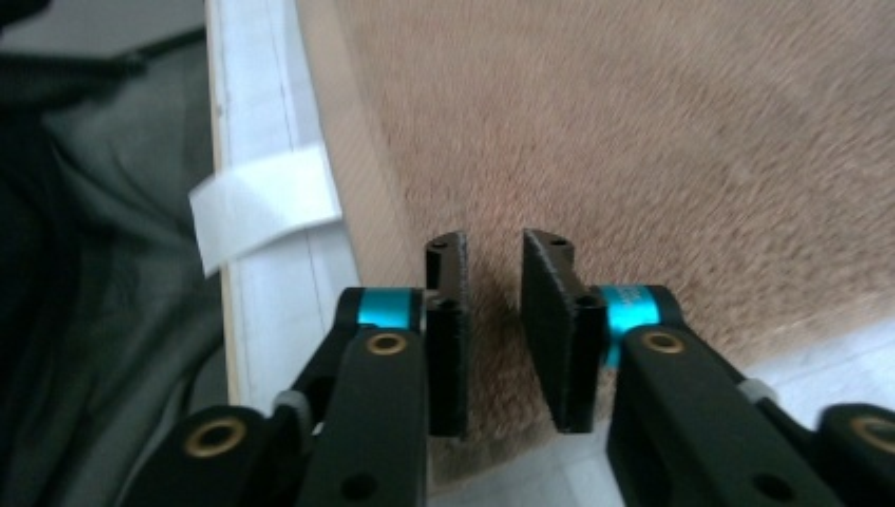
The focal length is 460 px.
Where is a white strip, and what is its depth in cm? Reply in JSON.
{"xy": [262, 205], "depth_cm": 15.1}
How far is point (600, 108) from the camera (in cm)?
16.9
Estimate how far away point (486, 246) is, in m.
0.131
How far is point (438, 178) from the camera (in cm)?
15.2
